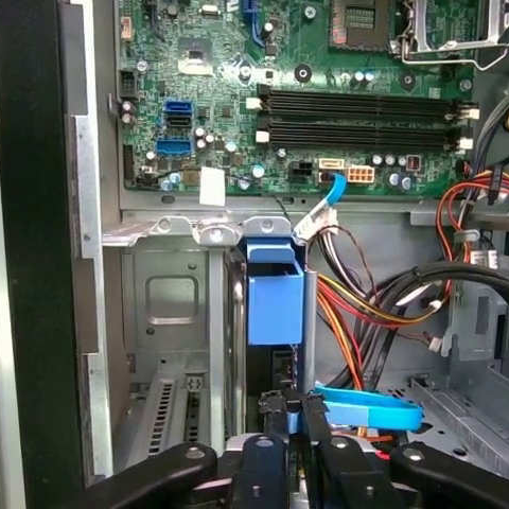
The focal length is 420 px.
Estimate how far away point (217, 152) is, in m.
0.28
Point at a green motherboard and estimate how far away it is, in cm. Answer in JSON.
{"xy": [261, 90], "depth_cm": 25.9}
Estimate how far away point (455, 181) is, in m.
0.30
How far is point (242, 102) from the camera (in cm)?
27.6
